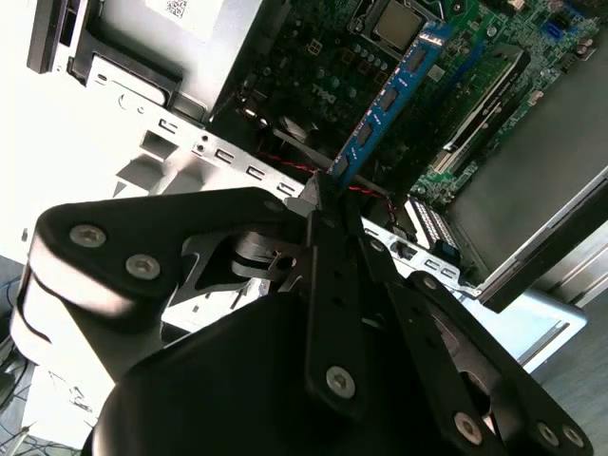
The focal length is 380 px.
From this vantage point, how far off is the spot at (244,267), in centimeters?
Answer:
11.2 centimeters
Is the distance from the camera to the spot at (177,198) smaller than the distance from the camera to the spot at (330,377)?
Answer:
no
Pick the farther one: the spot at (305,295) or the spot at (518,253).
Answer:
the spot at (518,253)
how far away is the spot at (190,380) from the camera in this shot
Use centimeters.
Answer:
6.2 centimeters
